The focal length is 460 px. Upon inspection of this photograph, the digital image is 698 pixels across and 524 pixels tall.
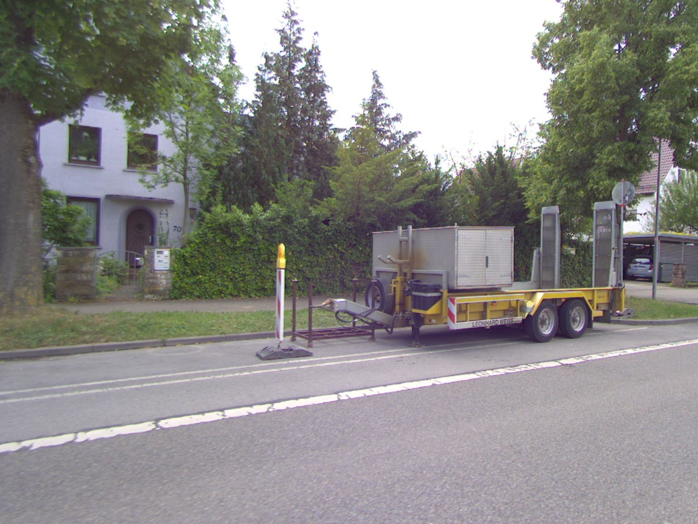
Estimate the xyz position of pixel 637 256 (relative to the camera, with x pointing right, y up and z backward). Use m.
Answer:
(17.35, 0.34, -26.60)

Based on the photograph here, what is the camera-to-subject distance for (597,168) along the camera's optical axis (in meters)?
13.0

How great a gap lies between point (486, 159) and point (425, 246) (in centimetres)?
1196

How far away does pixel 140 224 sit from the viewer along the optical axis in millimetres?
18981

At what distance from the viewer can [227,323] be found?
902 cm

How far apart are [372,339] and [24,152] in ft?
21.2

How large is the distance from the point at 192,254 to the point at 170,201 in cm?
749

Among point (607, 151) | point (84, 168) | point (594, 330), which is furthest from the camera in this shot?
point (84, 168)

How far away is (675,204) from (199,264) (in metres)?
29.5

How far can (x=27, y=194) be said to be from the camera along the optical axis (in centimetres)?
803

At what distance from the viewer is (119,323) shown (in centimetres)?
829

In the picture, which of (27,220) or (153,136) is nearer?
(27,220)

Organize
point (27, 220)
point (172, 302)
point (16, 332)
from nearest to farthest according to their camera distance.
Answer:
point (16, 332), point (27, 220), point (172, 302)

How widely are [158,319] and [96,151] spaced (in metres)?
12.1

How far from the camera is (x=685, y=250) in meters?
26.5

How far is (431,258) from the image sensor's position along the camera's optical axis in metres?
7.91

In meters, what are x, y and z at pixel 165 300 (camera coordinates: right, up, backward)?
(-4.38, -0.90, -11.50)

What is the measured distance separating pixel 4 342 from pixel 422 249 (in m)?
6.50

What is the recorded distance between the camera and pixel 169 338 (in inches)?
316

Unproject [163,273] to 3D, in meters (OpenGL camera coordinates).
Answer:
(-4.66, -0.27, -12.12)

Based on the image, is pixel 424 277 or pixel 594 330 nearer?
pixel 424 277

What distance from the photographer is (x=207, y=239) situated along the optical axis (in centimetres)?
1265

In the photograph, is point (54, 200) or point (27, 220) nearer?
point (27, 220)
